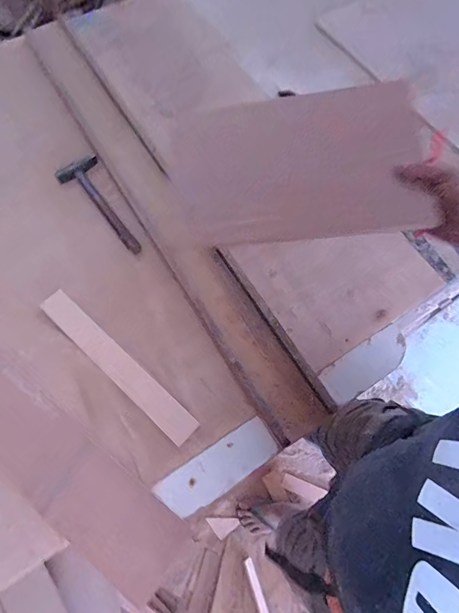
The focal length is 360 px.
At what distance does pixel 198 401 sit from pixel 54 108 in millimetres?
771

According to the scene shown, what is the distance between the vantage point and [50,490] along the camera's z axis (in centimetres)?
59.8

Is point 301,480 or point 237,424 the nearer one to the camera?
point 237,424

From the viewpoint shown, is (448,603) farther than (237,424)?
No

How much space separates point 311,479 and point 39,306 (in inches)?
42.78

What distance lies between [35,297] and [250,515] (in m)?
1.02

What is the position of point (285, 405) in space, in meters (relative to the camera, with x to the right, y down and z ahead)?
(0.098, 0.173, 0.634)

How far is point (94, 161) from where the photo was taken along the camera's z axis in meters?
0.83

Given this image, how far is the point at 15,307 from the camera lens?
0.70m

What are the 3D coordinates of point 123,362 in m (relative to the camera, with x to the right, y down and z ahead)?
(-0.197, 0.104, 0.669)

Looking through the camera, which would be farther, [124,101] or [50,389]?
[124,101]

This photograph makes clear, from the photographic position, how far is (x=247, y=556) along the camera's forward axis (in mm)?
1184

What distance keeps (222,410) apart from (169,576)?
885 millimetres

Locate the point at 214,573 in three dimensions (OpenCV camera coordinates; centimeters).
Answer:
(-4.8, 87.4, 118.7)

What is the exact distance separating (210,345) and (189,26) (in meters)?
0.92

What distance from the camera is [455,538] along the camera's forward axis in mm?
231

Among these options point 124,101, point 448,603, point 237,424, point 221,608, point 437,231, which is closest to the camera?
point 448,603

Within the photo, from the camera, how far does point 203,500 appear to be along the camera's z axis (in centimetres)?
59.3

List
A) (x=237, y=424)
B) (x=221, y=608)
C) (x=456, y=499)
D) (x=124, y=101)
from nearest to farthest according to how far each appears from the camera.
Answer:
(x=456, y=499) → (x=237, y=424) → (x=124, y=101) → (x=221, y=608)

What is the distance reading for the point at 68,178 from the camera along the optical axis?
827 mm

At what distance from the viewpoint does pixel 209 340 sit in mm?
690

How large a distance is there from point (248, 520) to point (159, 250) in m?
1.01

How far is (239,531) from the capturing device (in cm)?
122.7
